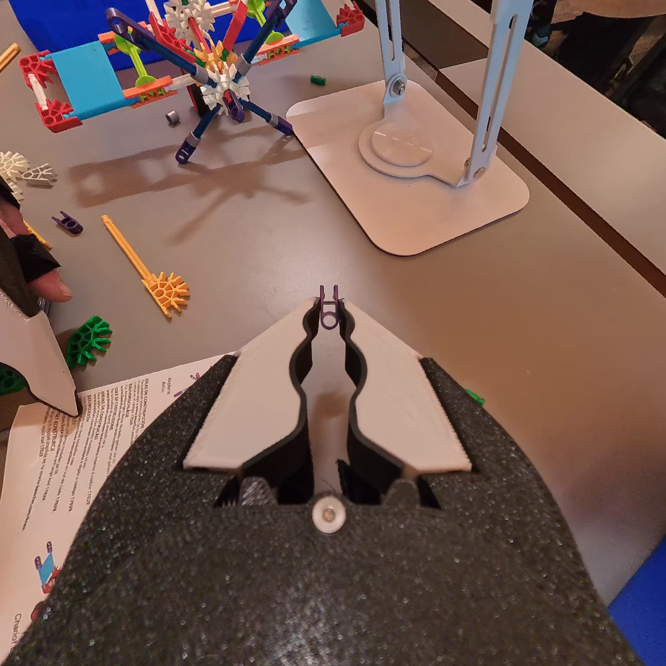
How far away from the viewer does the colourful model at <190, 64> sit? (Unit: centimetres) Depth: 19.7 centimetres.
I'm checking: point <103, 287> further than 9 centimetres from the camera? Yes.
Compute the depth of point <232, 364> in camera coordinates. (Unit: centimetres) Its depth is about 9.1 centimetres.
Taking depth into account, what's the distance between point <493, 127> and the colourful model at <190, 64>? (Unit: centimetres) Roughly 22.0 centimetres in a straight line.
